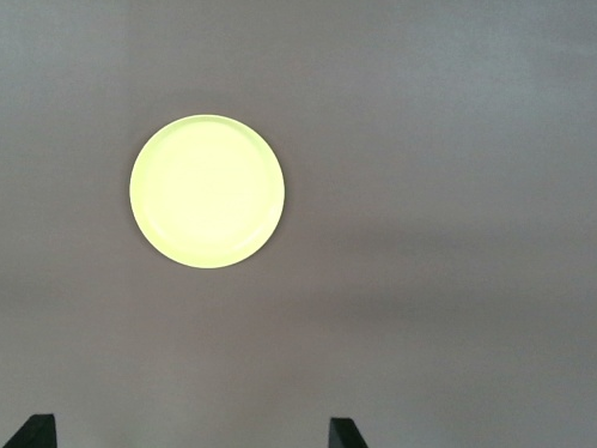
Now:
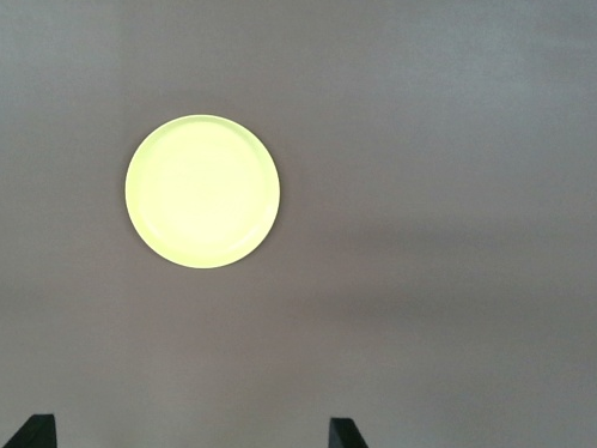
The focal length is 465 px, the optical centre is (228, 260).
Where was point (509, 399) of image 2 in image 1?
[509, 401]
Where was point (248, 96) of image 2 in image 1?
[254, 96]
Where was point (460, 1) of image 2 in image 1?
[466, 5]
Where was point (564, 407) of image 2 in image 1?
[563, 410]
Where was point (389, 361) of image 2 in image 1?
[391, 362]
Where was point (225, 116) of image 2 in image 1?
[231, 116]
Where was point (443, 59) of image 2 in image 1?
[449, 62]
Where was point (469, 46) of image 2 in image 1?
[475, 49]
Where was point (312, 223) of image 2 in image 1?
[316, 224]
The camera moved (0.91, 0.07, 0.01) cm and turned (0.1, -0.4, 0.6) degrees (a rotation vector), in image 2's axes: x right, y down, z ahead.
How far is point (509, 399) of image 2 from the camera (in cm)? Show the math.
Same point in image 1: (509, 401)
Lens distortion: small
Without the rotation = (509, 401) rotated by (-0.1, 0.4, -0.6) degrees = (515, 400)
Disparity in x = 515 - 509 = 6 px, too small to triangulate
Depth by eye: about 66.4 cm
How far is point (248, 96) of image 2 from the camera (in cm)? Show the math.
Same point in image 1: (254, 96)
Lens distortion: small
Without the rotation = (254, 96) rotated by (-0.1, 0.4, -0.6) degrees = (256, 97)
Disparity in x = 256 - 248 = 8 px, too small to triangulate
Depth by eye: about 53.6 cm
